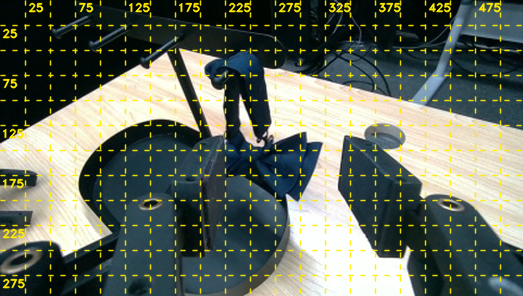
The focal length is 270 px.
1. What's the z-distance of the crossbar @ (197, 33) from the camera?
about 7.8 inches
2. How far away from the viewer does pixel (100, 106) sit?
about 20.2 inches
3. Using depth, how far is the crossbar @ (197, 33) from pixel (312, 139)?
about 8.5 inches
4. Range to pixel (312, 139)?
about 14.3 inches
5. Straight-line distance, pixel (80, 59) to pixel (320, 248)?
about 28.9 inches
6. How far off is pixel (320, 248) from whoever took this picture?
about 10.2 inches
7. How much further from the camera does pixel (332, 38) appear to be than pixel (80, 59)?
about 39.8 inches
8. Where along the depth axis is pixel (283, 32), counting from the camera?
about 61.2 inches
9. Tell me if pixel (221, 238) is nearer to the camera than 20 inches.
yep
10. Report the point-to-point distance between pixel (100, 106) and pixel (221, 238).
about 15.6 inches
